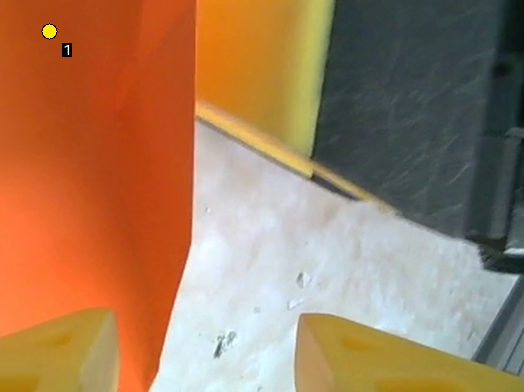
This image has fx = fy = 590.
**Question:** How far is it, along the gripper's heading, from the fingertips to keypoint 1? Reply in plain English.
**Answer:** That'd be 6.0 centimeters.

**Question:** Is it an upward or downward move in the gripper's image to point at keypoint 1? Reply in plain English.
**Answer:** Should be up.

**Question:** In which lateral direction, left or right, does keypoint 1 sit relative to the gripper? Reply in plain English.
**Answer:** Left.

